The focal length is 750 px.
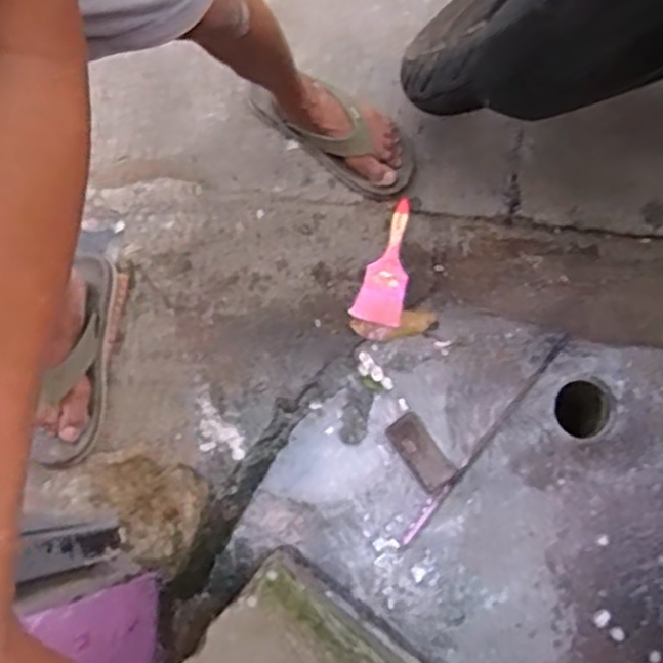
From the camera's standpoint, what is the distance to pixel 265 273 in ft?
3.579

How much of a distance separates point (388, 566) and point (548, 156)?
62.4cm

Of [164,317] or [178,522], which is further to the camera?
[164,317]

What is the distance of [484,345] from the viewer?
42.74 inches

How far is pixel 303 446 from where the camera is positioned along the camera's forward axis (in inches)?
42.42

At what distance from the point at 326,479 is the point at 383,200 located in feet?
1.323

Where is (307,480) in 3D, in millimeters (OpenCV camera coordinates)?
(-31, 206, 1069)

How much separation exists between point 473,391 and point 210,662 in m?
0.481

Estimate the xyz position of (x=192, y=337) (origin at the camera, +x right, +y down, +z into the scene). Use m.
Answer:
(-0.195, 0.007, 1.073)

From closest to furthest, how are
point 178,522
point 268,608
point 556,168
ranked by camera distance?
1. point 268,608
2. point 178,522
3. point 556,168

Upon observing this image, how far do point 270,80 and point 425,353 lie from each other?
44.7 cm

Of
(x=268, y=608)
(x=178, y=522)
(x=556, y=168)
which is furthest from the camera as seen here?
(x=556, y=168)

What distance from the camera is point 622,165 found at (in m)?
1.099

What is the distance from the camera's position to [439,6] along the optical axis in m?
1.088

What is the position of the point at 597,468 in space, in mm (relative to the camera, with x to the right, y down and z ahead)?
(376, 193, 1047)

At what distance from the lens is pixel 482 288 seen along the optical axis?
3.566 ft

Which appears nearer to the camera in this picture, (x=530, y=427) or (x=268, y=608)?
(x=268, y=608)

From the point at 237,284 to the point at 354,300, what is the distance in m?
0.170

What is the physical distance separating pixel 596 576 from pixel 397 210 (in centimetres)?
57.1

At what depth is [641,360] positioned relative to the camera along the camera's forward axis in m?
1.070

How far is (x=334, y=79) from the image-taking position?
1.099 metres

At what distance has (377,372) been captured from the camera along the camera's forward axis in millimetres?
1074

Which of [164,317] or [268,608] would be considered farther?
[164,317]
